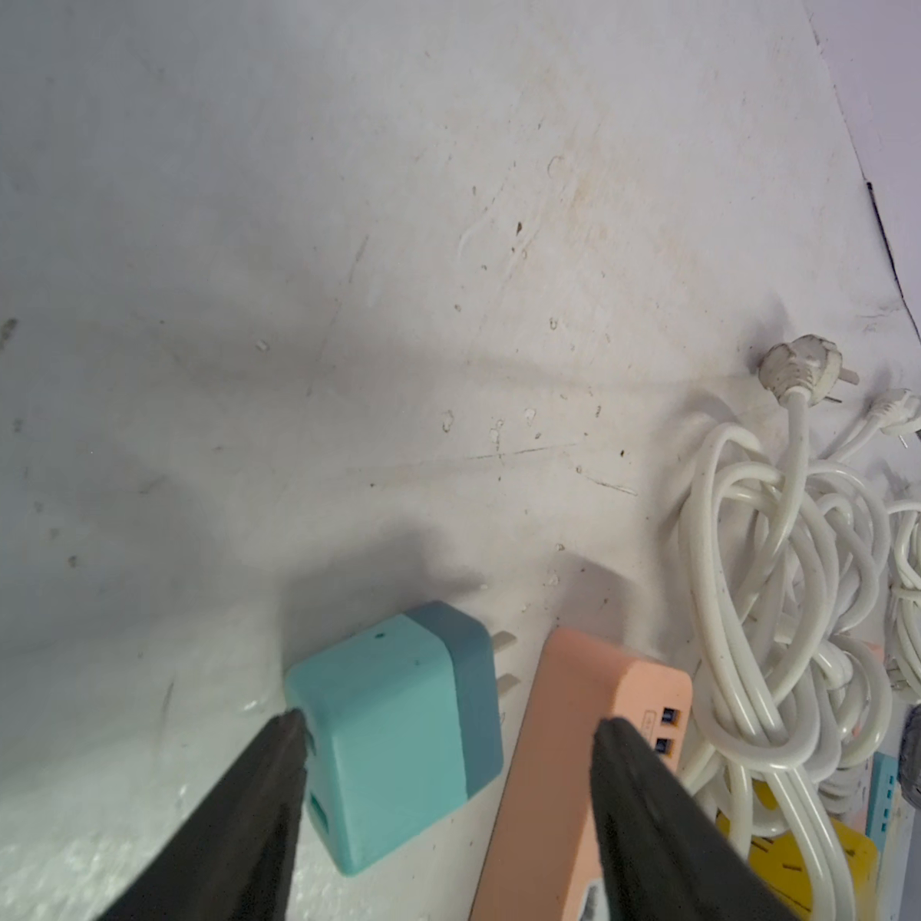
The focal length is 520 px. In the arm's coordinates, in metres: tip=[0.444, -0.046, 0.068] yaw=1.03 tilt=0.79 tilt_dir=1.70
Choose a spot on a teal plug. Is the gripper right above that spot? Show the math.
Teal plug: pixel (394, 718)
Where the gripper would land: (392, 698)
Error right in the picture ≈ 0.001 m
Error up in the picture ≈ -0.004 m
Picture right, in the arm's axes = (cos(yaw), sin(yaw)) = (cos(1.03), sin(1.03)) = (0.515, 0.857)
Picture up, in the arm's axes = (-sin(yaw), cos(yaw)) = (-0.857, 0.515)
Move = error right · picture right + error up · picture up = 0.001 · (0.515, 0.857) + (-0.004) · (-0.857, 0.515) = (0.004, -0.001) m
Target = tip + move = (0.444, -0.046) + (0.004, -0.001) = (0.448, -0.047) m
Length of the move = √(0.004² + (-0.001)²) = 0.004 m
Lined up (within 0.02 m)? 0.004 < 0.02, so yes
